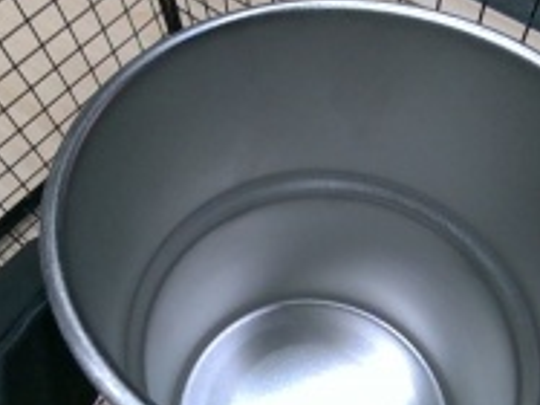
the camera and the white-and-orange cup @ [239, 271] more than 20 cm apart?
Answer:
no white-and-orange cup visible
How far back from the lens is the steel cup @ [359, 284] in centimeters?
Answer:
12.9 cm
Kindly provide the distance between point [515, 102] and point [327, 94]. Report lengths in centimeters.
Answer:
2.8 cm
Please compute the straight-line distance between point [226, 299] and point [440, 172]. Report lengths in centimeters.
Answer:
4.8 cm
